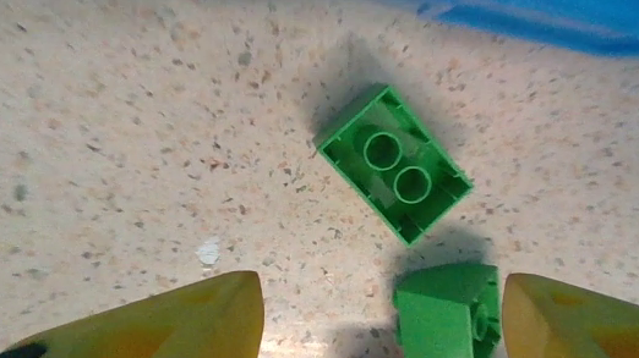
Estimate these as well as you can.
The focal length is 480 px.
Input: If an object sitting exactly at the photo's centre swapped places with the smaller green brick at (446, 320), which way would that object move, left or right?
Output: right
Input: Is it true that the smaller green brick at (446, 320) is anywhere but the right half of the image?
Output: no
